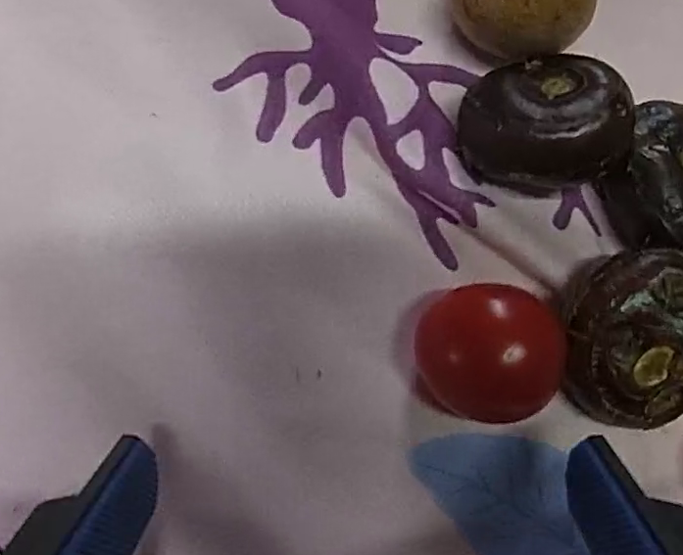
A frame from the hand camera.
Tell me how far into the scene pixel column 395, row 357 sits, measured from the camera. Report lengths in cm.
approximately 13.8 cm

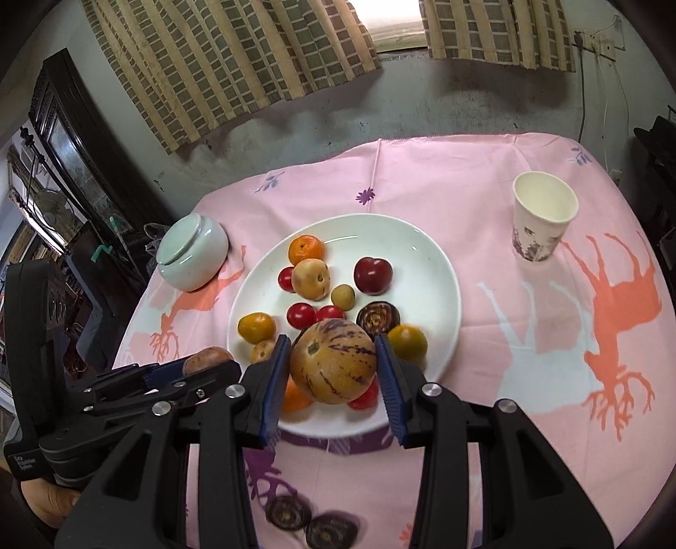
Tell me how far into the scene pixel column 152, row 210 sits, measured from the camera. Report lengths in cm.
approximately 117.0 cm

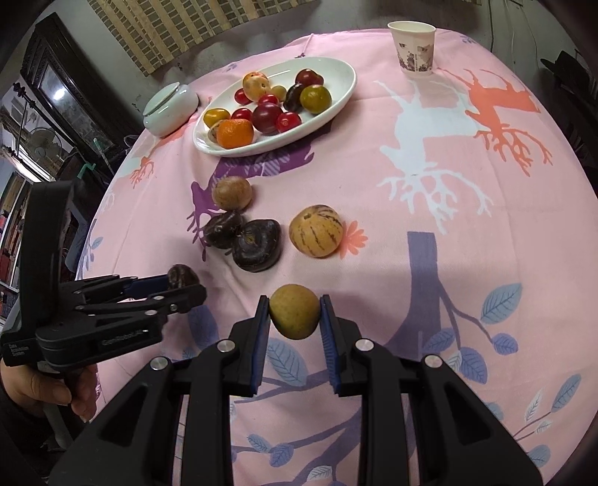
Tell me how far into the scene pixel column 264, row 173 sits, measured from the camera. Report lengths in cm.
approximately 25.1 cm

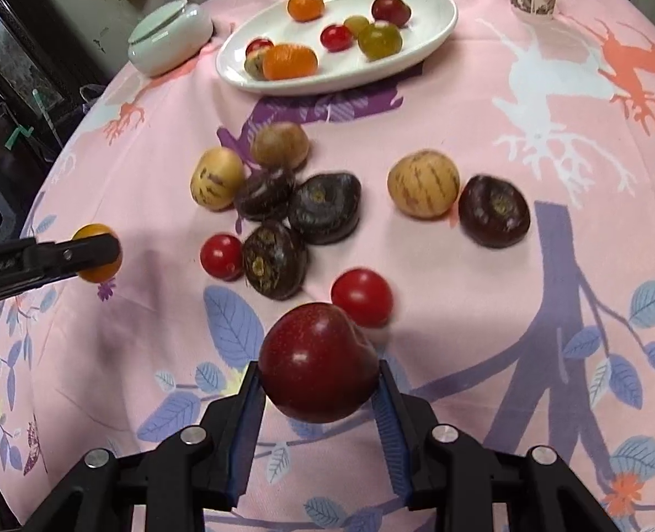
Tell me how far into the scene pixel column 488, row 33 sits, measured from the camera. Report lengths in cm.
approximately 25.7 cm

